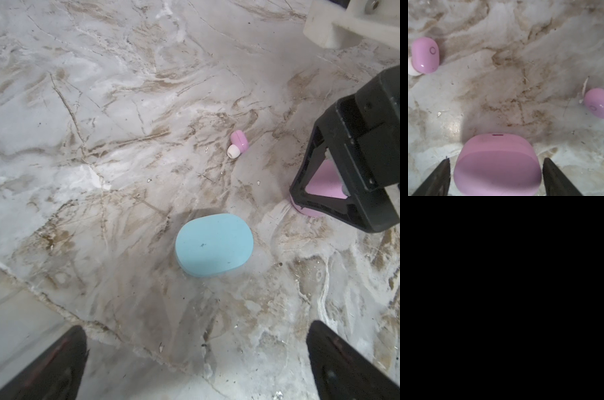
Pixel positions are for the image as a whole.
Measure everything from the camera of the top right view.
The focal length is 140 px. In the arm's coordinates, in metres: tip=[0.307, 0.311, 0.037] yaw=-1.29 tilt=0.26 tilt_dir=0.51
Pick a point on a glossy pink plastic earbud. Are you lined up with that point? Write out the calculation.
Glossy pink plastic earbud: at (425, 54)
Going straight down, the gripper lands at: (494, 166)
Error right in the picture ≈ -0.043 m
Error up in the picture ≈ 0.071 m
Picture right, in the arm's axes = (cos(yaw), sin(yaw)) = (cos(-1.29), sin(-1.29)) = (0.277, -0.961)
Picture up, in the arm's axes = (-sin(yaw), cos(yaw)) = (0.961, 0.277)
Move = error right × picture right + error up × picture up = -0.043 × (0.277, -0.961) + 0.071 × (0.961, 0.277) = (0.056, 0.061) m
Goal = tip + move = (0.307, 0.311) + (0.056, 0.061) = (0.363, 0.372) m
Length of the move = √(0.056² + 0.061²) = 0.083 m
Lined up (within 0.02 m)? 0.083 ≥ 0.02, so no
